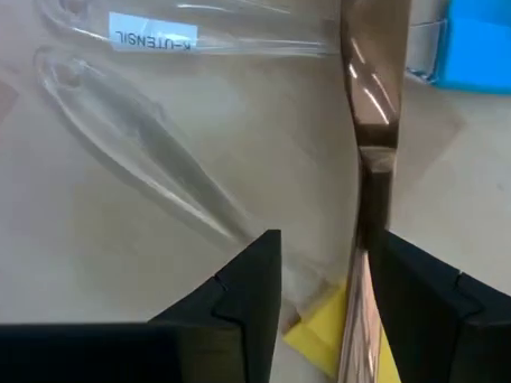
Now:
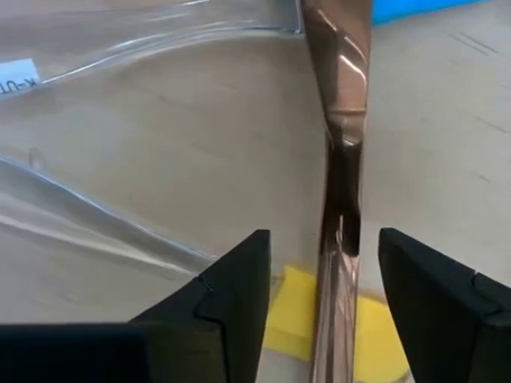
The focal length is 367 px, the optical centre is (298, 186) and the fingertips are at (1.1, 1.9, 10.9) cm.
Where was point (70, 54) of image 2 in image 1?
[228, 33]
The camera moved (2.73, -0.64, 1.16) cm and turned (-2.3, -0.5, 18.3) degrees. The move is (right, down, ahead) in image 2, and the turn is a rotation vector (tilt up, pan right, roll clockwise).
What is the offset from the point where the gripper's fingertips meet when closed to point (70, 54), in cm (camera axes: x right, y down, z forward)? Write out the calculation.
Same point in image 1: (228, 33)
Lens distortion: small
With the camera's turn undone = (228, 33) rotated by (2.3, 0.5, -18.3) degrees = (183, 46)
Disparity in x = 183 − 70 = 113 px
Pixels from centre = 183 − 298 = -115 px
Depth = (focal length × move right − pixels from centre × move ahead) ÷ disparity = (367 × 2.73 − (-115) × 1.16) ÷ 113 = (1001.91 − (-133.4)) ÷ 113 = 1135.31 ÷ 113 = 10.0 cm
Right of the camera = (x − centre x) × depth ÷ focal length = (70 − 298) × 10.0 ÷ 367 = -6.2 cm
Down from the camera = (y − centre y) × depth ÷ focal length = (54 − 186) × 10.0 ÷ 367 = -3.6 cm
Offset = (right, down, depth) − fingertips = (-6.2, -3.6, 10.0) − (1.1, 1.9, 10.9) = (-7.3, -5.5, -0.9) cm
Would the fingertips close on that exact spot? no
